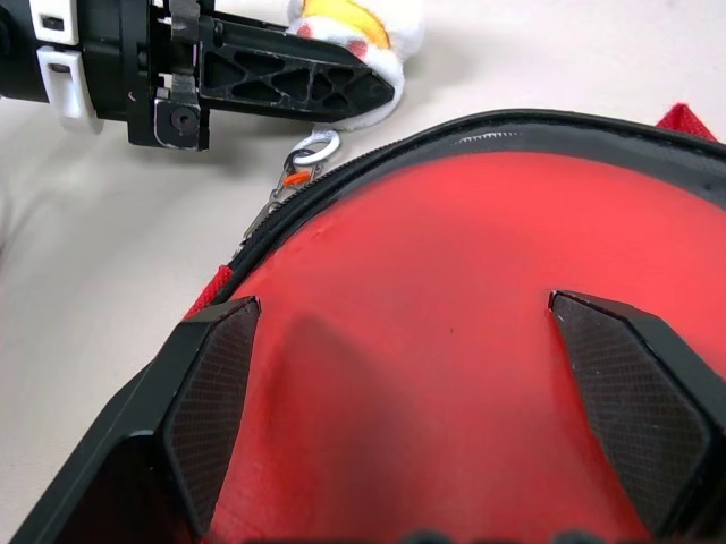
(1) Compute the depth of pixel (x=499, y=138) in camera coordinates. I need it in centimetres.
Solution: The depth is 15.6 cm.
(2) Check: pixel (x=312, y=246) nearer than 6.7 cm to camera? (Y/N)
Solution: N
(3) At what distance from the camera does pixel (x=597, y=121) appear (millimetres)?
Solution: Pixel (x=597, y=121) sits about 152 mm away.
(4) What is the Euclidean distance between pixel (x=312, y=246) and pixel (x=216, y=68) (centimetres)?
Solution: Around 9.1 cm.
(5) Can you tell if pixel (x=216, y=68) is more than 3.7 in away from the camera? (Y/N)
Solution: Y
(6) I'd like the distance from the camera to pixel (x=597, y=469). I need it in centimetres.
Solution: Somewhere near 8.6 cm.
